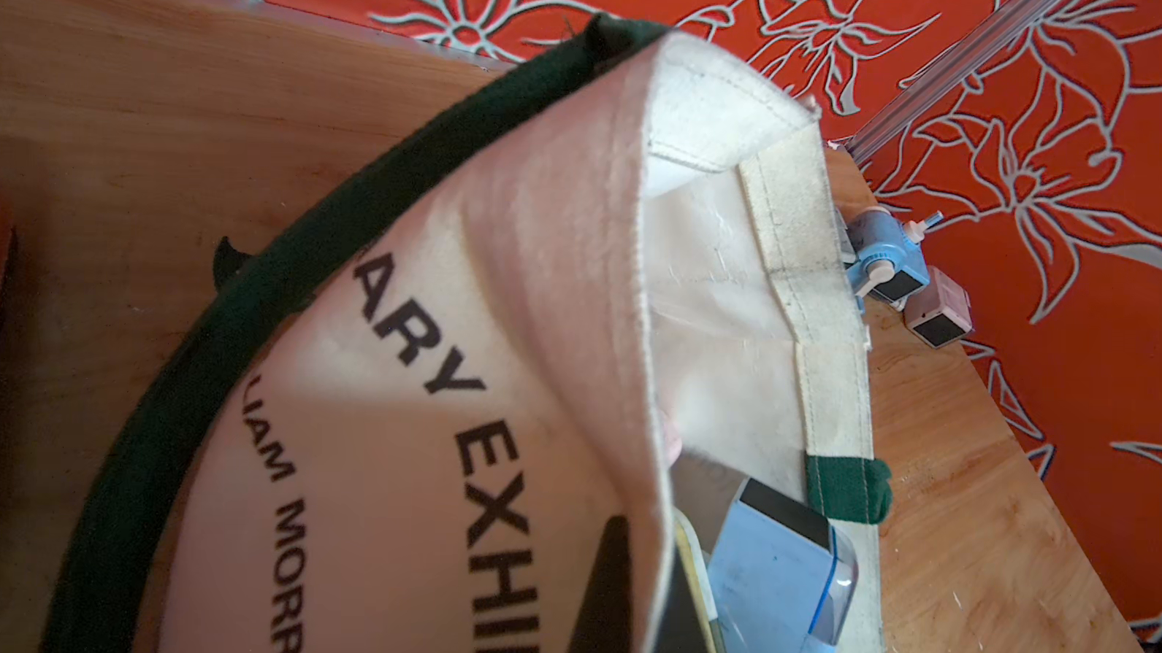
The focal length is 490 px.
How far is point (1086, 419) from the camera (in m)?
0.630
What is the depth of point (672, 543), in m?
0.077
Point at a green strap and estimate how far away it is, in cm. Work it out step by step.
Pixel: (848, 482)
Endpoints: (807, 488), (891, 491)
Size in pixels = sqrt((891 - 807)^2 + (491 - 488)^2) = 84 px
Actual size: about 4.2 cm
Distance = focal length * actual size / size in pixels = 490 * 4.2 / 84 = 24.5 cm
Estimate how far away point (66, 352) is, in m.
0.213
